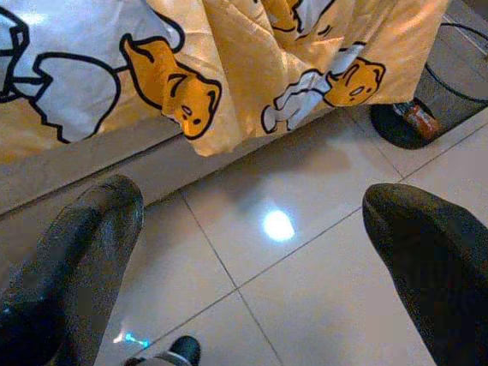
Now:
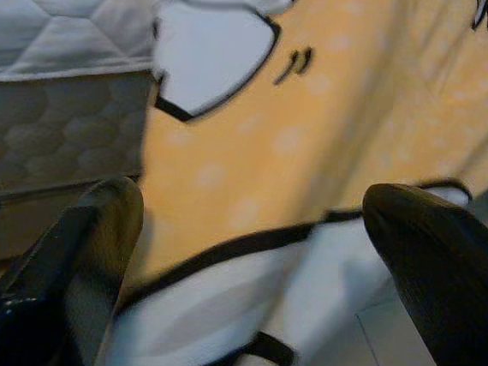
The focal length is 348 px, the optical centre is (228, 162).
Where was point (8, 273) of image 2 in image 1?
on the gripper
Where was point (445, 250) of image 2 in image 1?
on the gripper
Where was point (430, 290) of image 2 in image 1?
on the gripper
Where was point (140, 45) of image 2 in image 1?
out of view
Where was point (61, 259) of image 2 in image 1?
on the gripper
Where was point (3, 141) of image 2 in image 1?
out of view
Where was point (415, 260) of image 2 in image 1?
on the gripper
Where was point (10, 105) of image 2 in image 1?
out of view
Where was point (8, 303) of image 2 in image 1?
on the gripper
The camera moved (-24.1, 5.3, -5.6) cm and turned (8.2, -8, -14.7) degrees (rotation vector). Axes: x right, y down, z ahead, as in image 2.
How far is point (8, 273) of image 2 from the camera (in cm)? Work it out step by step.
Same point in image 1: it moves with the camera, so can't triangulate
Estimated depth ≈ 6.2 cm
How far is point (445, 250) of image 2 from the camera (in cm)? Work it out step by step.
Same point in image 1: it moves with the camera, so can't triangulate
Estimated depth ≈ 7.0 cm
